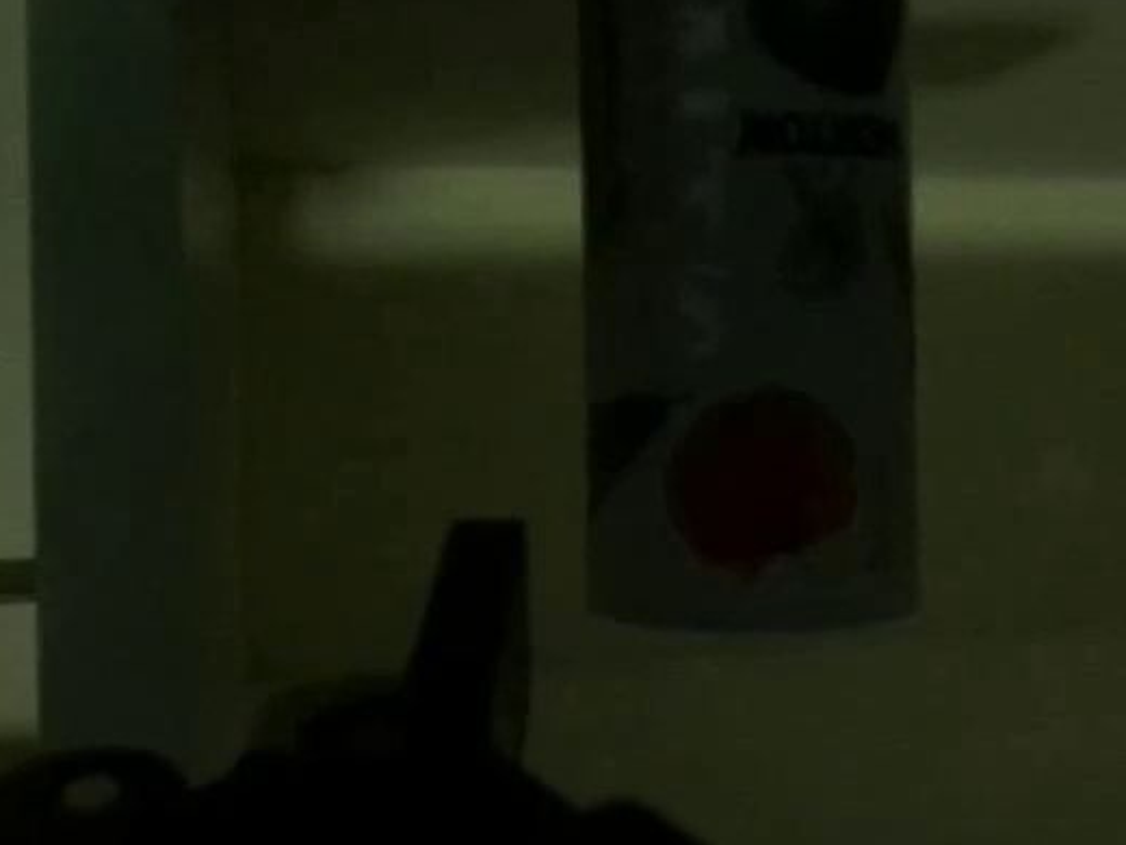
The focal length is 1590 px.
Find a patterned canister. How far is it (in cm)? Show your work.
Position in the image: (748, 224)
Endpoints: (585, 225), (909, 220)
Apparent size = sqrt((909 - 585)**2 + (225 - 220)**2) = 324 px
True size ~ 3.8 cm
Depth = focal length * true size / apparent size = 1590 * 3.8 / 324 = 18.6 cm
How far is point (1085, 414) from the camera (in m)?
0.583
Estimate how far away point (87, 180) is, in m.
0.145
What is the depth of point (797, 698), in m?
0.550
